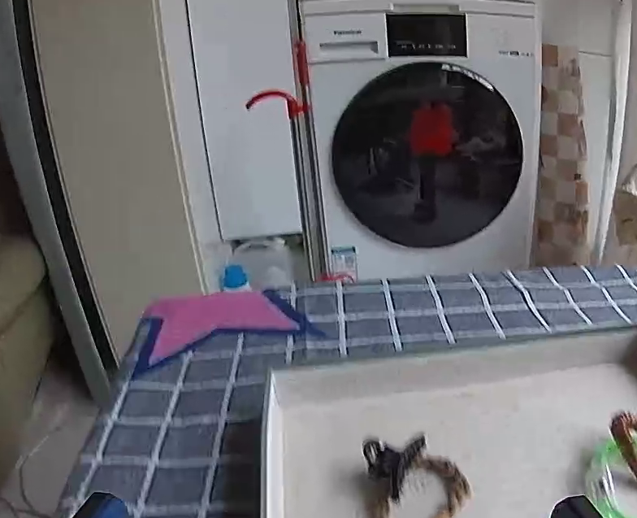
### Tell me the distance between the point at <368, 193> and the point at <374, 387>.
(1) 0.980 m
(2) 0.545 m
1

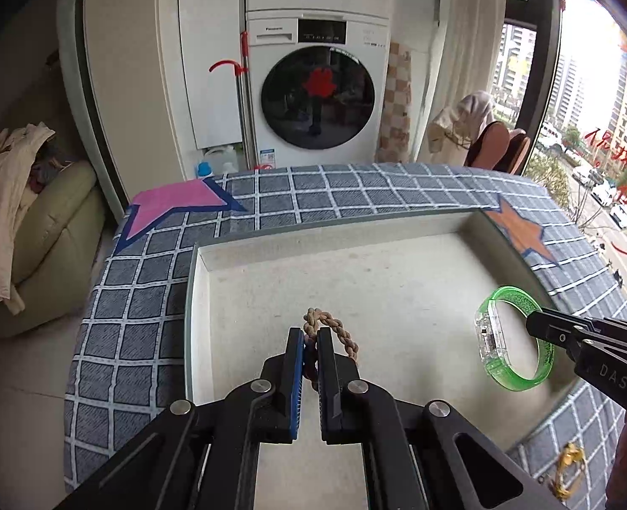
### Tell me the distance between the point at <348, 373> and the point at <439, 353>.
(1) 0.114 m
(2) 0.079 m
1

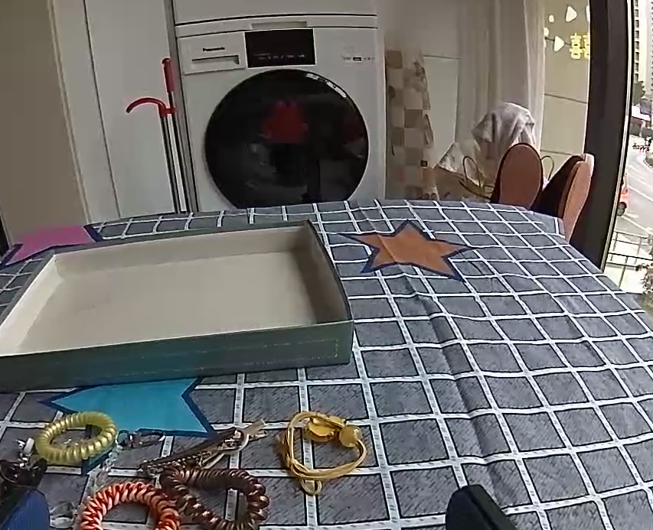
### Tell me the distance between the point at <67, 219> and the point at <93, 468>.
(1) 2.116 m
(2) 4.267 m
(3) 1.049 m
3

